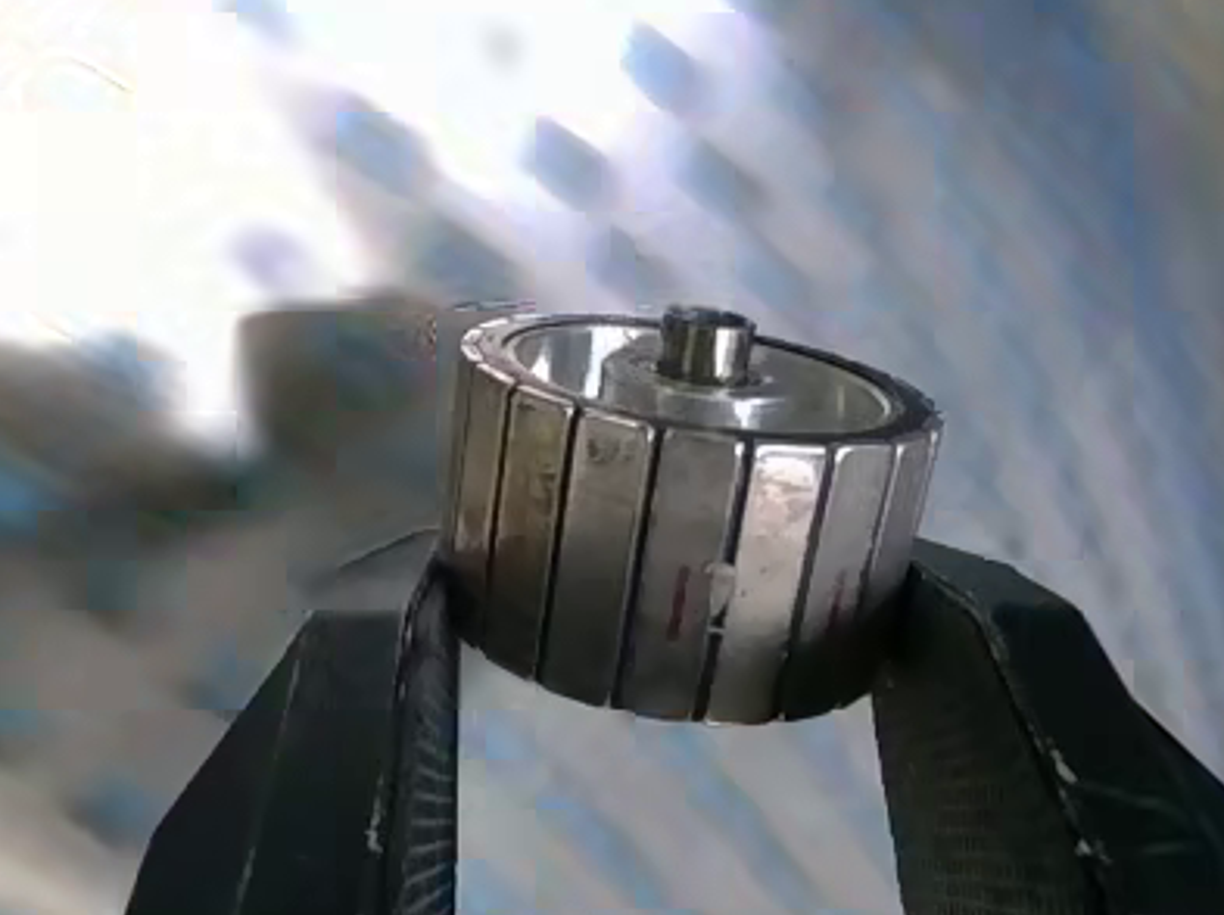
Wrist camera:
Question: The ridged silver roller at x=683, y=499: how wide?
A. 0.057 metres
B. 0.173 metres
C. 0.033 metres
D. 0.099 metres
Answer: C

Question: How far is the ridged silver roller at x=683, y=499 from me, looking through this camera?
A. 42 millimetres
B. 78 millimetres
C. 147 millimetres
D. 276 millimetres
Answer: B

